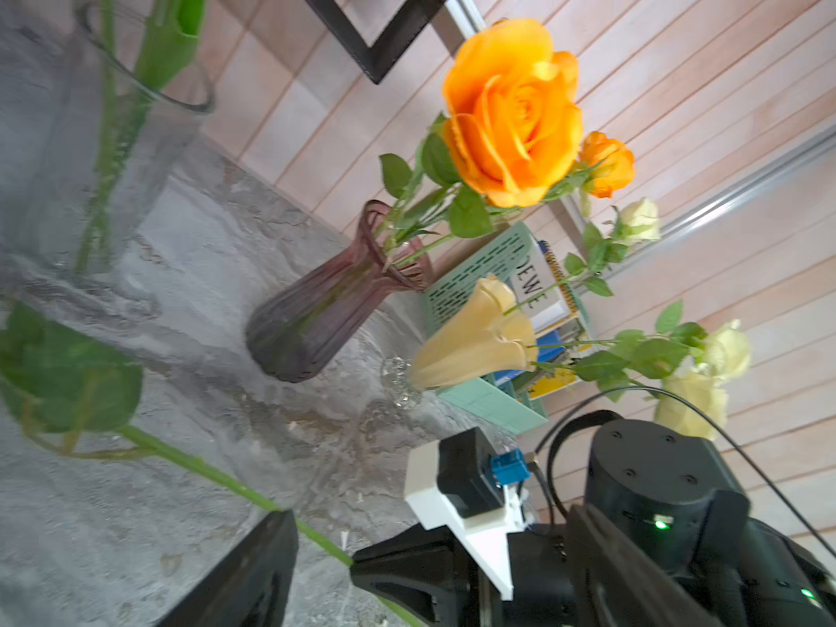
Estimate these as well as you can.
[request] Operator question: is the marble at pixel 72,543 to the gripper's left in this view?
Options: Yes | No
[reply] Yes
[request] Give me the range from the camera to the marble at pixel 72,543.
Options: 9.2 centimetres | 23.5 centimetres | 37.4 centimetres | 14.7 centimetres
[reply] 23.5 centimetres
[request] Before grasping, in my camera's picture, do I need to go up or down to point straight at the marble at pixel 72,543?
Options: down | up
[reply] down
